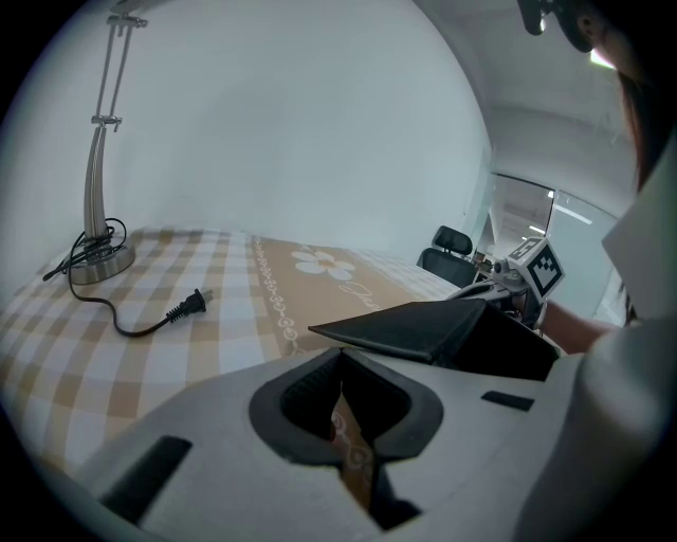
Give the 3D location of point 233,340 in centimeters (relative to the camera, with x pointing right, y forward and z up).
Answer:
(-10.9, 14.0, -7.2)

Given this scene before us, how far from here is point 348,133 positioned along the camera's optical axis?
0.445m

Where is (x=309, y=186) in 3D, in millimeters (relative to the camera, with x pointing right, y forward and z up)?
(-92, 470, 268)

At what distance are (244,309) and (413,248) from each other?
101.3 centimetres

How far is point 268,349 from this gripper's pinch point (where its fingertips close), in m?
0.091

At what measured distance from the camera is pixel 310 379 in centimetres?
7.0

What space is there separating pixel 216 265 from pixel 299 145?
0.402 metres

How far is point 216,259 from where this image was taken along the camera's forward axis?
0.904 feet

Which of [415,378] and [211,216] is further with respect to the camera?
[211,216]

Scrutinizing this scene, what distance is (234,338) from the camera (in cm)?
14.3

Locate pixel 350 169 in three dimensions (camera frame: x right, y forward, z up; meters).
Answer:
(0.045, 0.515, 0.362)

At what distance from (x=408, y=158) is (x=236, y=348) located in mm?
906

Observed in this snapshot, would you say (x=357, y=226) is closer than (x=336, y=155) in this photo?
No

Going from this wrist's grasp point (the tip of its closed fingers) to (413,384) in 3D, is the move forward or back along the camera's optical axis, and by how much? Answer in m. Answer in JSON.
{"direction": "back", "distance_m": 0.052}

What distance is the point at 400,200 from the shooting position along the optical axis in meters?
0.720

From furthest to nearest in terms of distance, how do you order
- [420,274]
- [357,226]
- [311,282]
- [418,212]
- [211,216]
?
[418,212] → [357,226] → [420,274] → [211,216] → [311,282]

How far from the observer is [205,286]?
0.199m

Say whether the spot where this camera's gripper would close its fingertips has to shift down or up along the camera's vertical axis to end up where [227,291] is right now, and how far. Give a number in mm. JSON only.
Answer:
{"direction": "up", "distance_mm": 23}

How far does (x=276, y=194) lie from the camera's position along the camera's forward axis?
0.428 m

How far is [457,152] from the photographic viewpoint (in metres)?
0.851

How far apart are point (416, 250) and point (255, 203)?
0.971 meters

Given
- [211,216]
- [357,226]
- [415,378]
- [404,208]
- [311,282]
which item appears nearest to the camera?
[415,378]

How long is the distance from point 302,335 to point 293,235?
404 mm

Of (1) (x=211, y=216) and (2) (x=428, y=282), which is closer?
(1) (x=211, y=216)

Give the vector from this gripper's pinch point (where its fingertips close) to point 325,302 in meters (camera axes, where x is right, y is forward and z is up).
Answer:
(-0.029, 0.144, 0.002)

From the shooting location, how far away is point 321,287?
0.297m

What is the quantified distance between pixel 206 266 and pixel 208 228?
198mm
